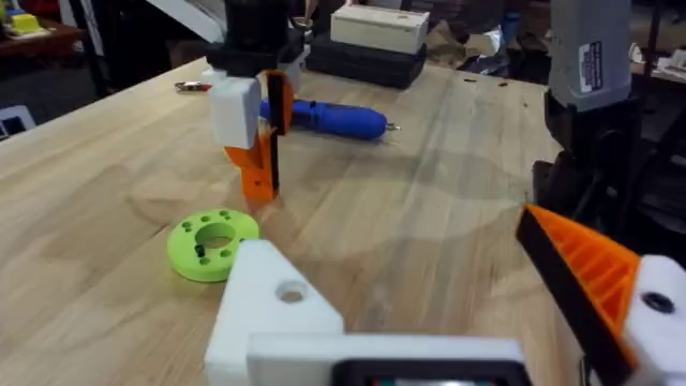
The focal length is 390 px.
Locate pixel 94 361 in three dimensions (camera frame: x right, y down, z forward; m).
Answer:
(-0.184, 0.123, 0.292)

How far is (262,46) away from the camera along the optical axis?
34.6cm

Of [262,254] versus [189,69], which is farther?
[189,69]

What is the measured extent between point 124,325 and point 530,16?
6.590ft

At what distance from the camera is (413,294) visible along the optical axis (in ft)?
1.200

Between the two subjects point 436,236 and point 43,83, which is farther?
point 43,83

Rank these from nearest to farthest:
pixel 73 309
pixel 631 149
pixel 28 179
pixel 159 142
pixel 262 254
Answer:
pixel 262 254
pixel 73 309
pixel 631 149
pixel 28 179
pixel 159 142

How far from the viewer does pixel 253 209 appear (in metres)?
0.450

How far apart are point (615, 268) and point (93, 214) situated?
1.526 ft

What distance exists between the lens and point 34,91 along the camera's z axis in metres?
2.825

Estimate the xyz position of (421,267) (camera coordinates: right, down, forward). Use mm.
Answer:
(83, 71, 394)

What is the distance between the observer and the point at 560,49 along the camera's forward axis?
37.6 cm

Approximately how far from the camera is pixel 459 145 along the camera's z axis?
0.613 m

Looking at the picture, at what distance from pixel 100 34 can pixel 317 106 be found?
7.933 ft

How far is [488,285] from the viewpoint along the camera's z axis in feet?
1.252

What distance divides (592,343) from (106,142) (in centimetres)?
60.2

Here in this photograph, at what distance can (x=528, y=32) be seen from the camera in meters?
1.799

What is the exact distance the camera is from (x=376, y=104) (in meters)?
0.721

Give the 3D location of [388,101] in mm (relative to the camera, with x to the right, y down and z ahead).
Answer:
(92, -181, 740)

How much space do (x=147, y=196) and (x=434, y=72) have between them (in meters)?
0.684

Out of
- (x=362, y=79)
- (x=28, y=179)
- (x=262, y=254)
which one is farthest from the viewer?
(x=362, y=79)

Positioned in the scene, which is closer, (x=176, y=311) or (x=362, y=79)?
(x=176, y=311)

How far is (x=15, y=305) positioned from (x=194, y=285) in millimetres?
143
